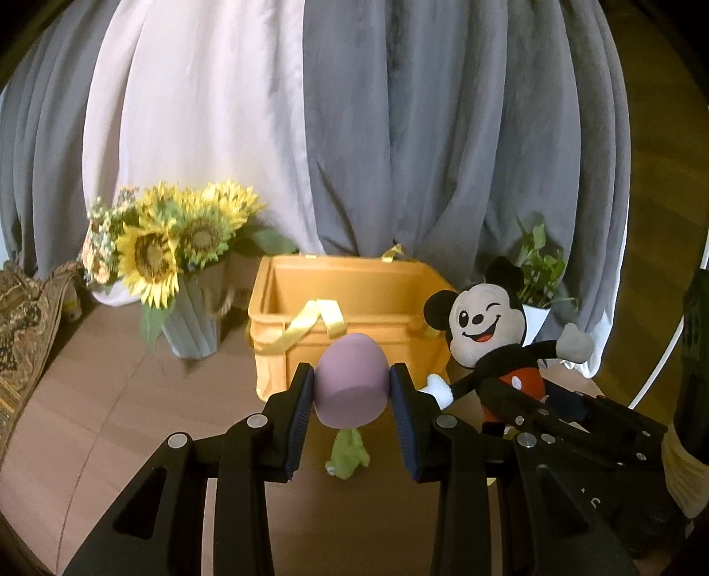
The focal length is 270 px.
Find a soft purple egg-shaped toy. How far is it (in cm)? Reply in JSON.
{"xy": [350, 395], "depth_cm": 10.8}
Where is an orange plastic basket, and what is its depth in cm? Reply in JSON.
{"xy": [380, 297], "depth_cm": 48.5}
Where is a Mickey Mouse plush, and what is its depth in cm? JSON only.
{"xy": [483, 321], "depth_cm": 16.2}
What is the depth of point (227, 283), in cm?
37.4
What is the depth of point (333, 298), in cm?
46.7
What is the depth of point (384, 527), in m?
0.211
